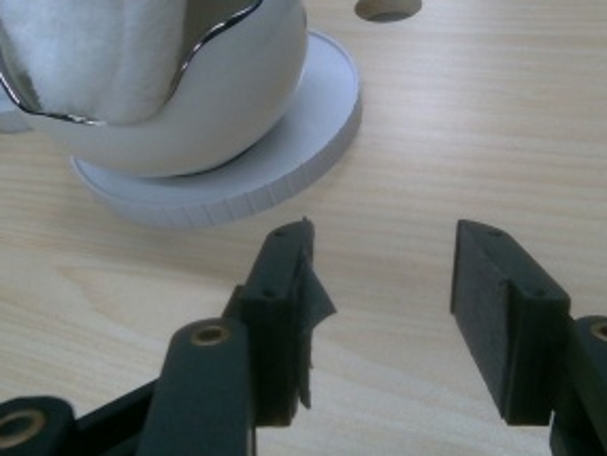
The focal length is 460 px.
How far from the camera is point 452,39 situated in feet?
0.965

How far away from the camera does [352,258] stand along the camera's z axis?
7.91 inches

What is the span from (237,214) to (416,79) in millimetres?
137

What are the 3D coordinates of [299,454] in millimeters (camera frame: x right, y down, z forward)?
(-1, 76, 155)

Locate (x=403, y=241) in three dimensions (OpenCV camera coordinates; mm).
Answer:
(44, 6, 201)

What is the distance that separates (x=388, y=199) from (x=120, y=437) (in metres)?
0.171

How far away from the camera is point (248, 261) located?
212 millimetres

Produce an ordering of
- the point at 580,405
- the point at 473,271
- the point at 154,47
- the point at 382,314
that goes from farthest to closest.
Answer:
the point at 382,314, the point at 154,47, the point at 473,271, the point at 580,405

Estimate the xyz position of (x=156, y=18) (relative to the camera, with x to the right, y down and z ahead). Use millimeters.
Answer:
(-46, -66, 149)

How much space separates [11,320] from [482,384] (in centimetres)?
20.1

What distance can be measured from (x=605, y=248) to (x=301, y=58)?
15.2 cm

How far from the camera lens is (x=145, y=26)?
0.490 feet

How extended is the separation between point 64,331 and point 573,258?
0.216m

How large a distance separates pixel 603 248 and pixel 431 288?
0.073 meters

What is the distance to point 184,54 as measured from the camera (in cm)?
16.3

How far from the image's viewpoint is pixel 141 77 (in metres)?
0.160

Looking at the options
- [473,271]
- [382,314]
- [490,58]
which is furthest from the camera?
[490,58]

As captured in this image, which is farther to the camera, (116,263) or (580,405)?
(116,263)

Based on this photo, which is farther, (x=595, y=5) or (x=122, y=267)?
(x=595, y=5)

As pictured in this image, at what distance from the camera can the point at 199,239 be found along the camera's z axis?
22.6 centimetres

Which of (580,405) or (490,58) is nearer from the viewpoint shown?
(580,405)

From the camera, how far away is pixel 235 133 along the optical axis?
0.197 m

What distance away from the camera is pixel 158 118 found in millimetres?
176
